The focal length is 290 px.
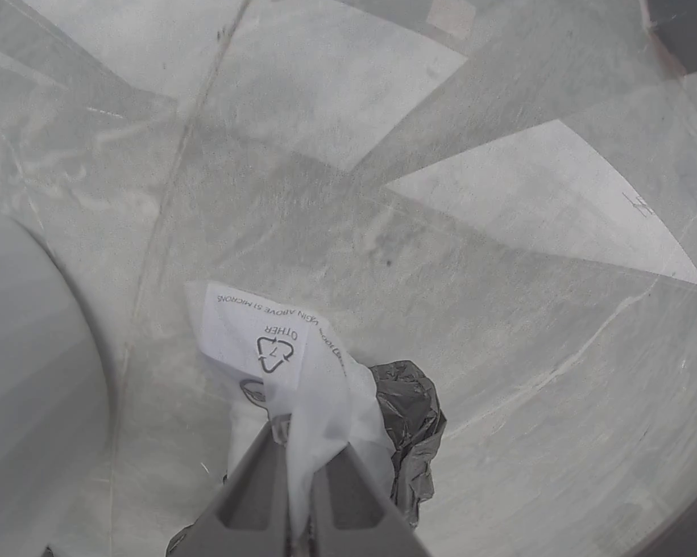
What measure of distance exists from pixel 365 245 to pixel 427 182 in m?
0.043

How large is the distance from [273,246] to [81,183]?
4.42 inches

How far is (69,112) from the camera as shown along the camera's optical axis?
10.0 centimetres

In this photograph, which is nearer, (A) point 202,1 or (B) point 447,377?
(A) point 202,1

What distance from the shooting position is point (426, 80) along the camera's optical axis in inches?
5.05

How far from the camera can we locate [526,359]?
0.582 ft

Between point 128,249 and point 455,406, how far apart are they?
210 millimetres

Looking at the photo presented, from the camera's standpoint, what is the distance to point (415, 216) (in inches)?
5.71

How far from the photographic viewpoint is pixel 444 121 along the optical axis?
5.29 inches

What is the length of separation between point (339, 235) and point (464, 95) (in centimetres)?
9.7

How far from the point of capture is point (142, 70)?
0.105 metres

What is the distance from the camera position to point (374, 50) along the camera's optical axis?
12.1 cm

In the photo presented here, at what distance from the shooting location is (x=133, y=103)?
4.27 inches

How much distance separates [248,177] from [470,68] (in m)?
0.127

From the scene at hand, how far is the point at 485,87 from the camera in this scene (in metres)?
0.133

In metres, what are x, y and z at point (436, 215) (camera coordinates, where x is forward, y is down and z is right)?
(0.146, -0.031, 0.044)

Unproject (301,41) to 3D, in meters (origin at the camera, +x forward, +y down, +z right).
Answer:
(0.116, -0.113, -0.018)

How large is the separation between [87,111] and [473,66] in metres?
0.206

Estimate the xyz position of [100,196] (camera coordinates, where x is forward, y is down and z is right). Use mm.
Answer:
(117, -42, -127)

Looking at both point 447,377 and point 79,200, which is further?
point 447,377
